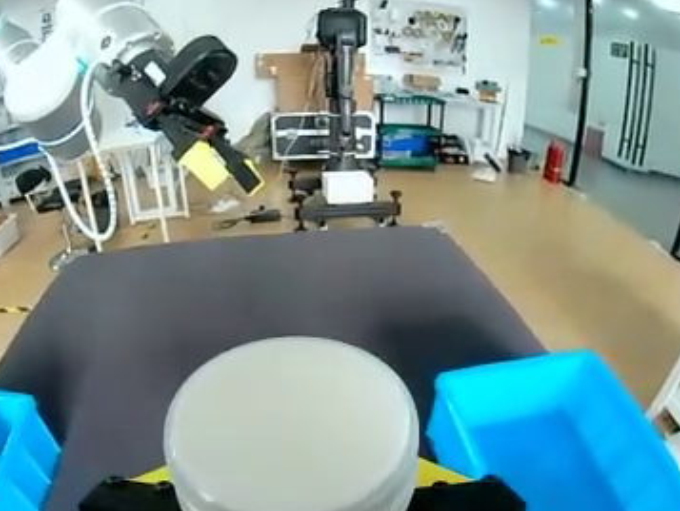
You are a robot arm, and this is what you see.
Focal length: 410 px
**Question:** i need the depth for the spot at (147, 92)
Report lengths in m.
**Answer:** 0.35

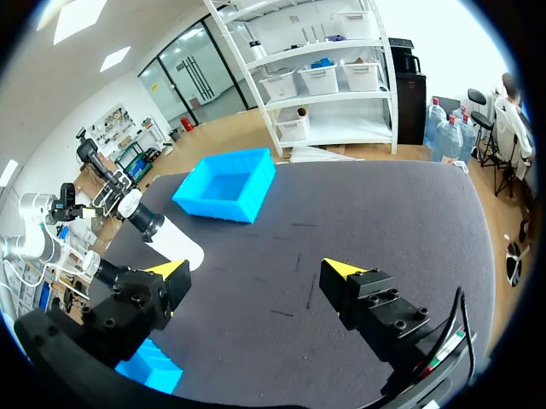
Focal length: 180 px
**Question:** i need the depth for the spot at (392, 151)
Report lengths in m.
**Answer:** 1.20

